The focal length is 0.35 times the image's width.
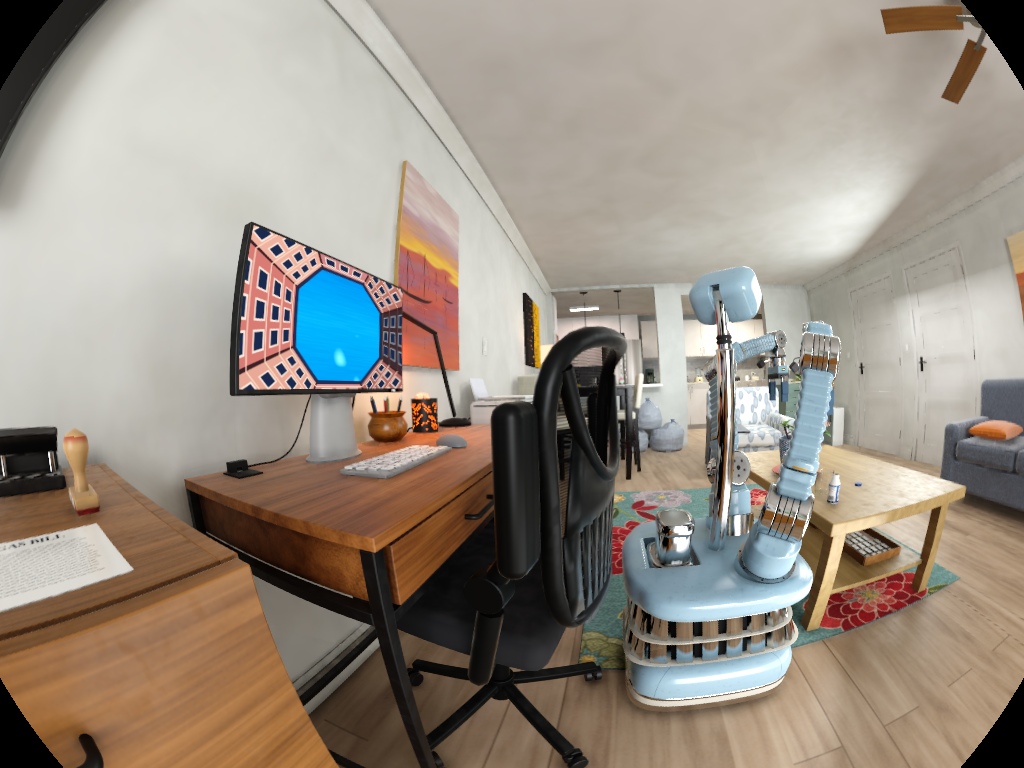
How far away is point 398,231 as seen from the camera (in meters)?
1.272

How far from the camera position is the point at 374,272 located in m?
1.149

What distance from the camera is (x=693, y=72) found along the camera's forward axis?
1.075 metres

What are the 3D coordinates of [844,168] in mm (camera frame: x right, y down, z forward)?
(2360, -1529, 1385)

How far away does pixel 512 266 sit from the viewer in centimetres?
317.9

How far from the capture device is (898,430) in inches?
87.59

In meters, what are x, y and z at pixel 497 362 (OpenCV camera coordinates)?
(-0.107, -0.158, 2.611)

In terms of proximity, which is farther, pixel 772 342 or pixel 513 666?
pixel 772 342

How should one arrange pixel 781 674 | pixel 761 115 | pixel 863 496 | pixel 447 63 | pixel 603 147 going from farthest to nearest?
pixel 603 147 > pixel 761 115 > pixel 447 63 > pixel 863 496 > pixel 781 674

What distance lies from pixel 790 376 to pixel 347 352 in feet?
18.948

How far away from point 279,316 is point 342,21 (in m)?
1.250

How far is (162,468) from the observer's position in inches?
16.52

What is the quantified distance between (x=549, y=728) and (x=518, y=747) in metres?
0.129

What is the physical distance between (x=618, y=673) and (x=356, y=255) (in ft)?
5.221

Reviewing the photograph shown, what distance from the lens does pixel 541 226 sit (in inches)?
119.36

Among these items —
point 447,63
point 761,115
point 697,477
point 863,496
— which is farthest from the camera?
point 697,477

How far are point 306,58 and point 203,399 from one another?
3.424ft

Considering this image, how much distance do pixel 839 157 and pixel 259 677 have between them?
3.157m

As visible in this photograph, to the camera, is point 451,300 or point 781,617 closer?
point 781,617

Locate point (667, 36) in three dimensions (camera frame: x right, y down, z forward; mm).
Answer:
(664, -1484, 891)

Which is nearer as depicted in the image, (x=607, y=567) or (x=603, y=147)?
(x=607, y=567)

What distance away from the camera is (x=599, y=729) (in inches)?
23.56

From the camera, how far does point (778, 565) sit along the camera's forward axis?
1.800 ft
